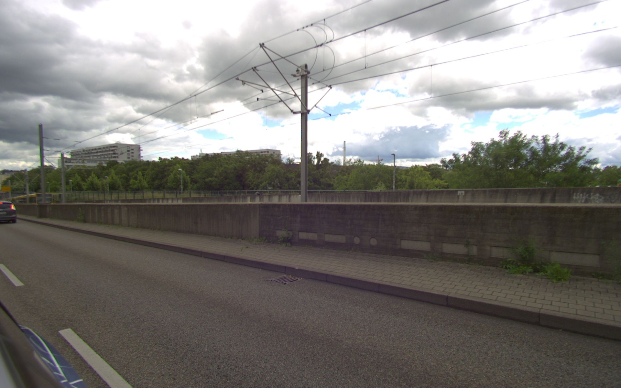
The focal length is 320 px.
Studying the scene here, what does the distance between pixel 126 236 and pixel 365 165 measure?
1526 inches

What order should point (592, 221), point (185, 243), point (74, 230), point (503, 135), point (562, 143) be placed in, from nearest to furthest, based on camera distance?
point (592, 221), point (185, 243), point (74, 230), point (562, 143), point (503, 135)

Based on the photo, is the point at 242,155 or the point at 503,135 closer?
the point at 503,135

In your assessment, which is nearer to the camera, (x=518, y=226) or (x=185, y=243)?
(x=518, y=226)

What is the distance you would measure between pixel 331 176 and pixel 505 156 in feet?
175

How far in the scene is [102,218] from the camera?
55.7 ft

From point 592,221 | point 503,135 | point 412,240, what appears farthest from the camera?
point 503,135

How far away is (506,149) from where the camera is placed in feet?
71.2

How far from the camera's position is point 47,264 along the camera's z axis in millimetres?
7636

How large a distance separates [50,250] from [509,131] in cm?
2774

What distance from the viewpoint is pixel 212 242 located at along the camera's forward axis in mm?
9526

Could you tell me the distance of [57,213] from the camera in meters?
22.9

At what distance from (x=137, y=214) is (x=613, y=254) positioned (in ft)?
49.5

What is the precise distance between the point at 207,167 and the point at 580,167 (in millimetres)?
72704

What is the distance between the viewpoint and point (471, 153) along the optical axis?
77.6ft

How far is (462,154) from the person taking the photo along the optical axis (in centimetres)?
2494

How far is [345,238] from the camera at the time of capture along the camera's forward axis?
7259 mm

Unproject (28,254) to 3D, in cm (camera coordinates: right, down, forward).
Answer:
(-791, 172, 922)

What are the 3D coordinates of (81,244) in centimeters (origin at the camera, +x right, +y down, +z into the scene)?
(-771, 175, 1112)

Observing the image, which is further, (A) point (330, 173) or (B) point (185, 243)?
(A) point (330, 173)

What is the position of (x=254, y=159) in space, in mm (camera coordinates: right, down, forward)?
(-12513, -7924, 78582)

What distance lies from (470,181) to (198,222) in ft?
63.8

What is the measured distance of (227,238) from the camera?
9927 millimetres
